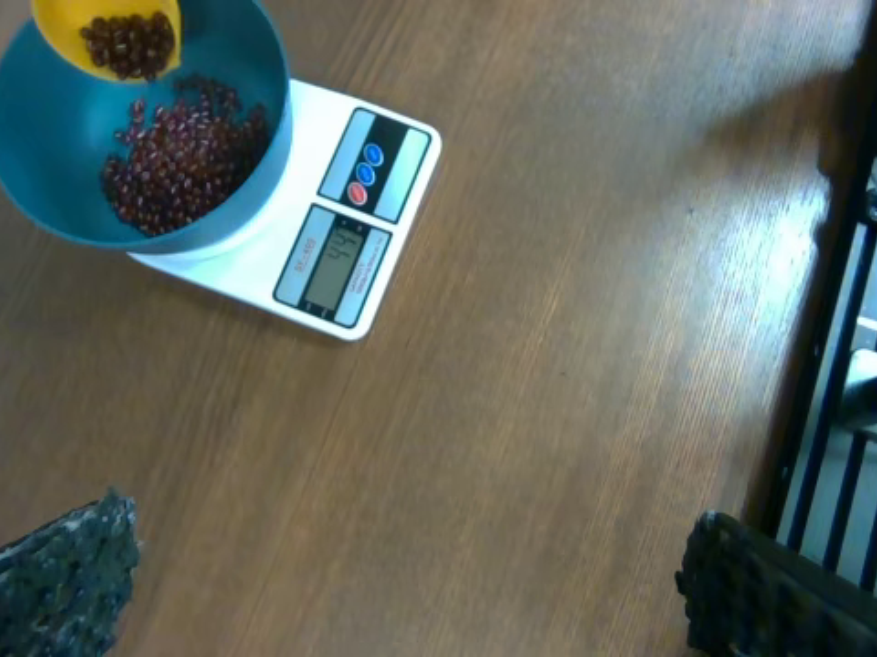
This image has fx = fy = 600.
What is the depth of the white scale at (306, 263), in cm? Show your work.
Real size ~ 15.3 cm
Edges: (248, 302), (330, 91)
Apparent size = sqrt((330 - 248)**2 + (302 - 91)**2) = 226 px
Depth = focal length * real size / apparent size = 600 * 15.3 / 226 = 40.6 cm
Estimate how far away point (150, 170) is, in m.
0.370
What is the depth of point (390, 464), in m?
0.365
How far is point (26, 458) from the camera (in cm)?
38.1
